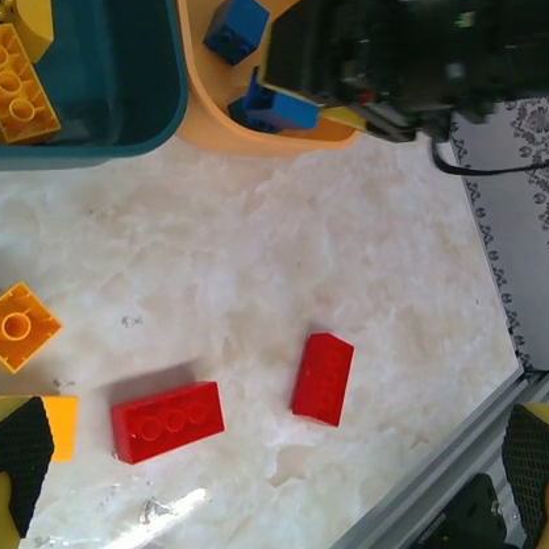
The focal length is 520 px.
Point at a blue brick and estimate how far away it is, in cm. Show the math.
Pixel: (238, 21)
Edges: (217, 55), (256, 3)
Size in pixels = √((256 − 217)² + (55 − 3)²) = 65 px
True size ≈ 4.9 cm
Depth = focal length × true size / size in pixels = 520 × 4.9 / 65 = 39.2 cm
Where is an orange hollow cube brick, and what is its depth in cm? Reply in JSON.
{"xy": [13, 328], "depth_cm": 25.1}
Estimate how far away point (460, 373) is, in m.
0.53
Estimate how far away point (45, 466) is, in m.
0.09
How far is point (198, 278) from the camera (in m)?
0.36
